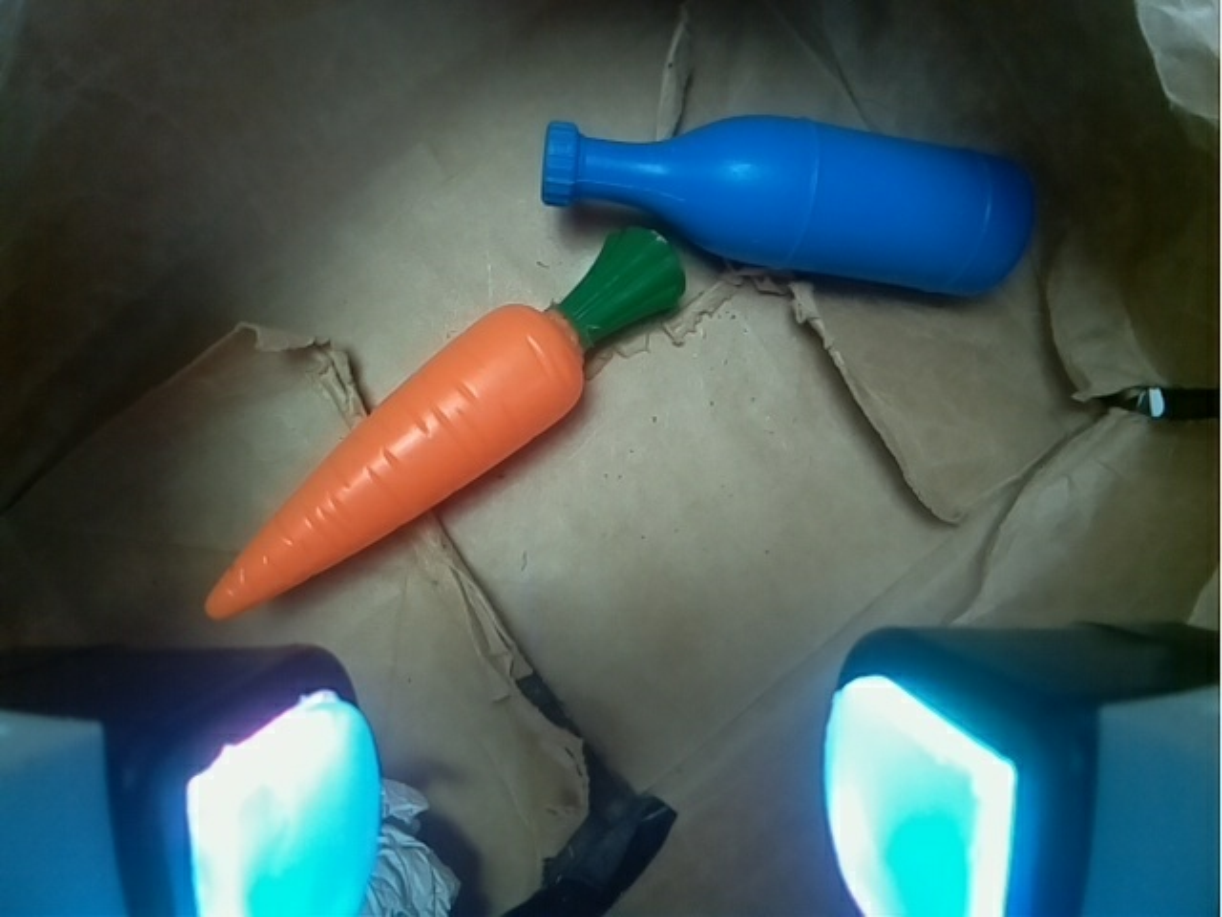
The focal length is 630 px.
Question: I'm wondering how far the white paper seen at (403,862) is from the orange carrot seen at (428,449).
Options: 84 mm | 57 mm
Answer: 84 mm

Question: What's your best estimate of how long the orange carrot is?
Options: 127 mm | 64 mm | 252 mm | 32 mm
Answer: 127 mm

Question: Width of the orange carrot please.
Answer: 26 mm

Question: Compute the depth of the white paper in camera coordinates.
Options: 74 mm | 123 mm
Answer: 123 mm

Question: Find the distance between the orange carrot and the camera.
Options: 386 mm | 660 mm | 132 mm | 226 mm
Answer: 132 mm

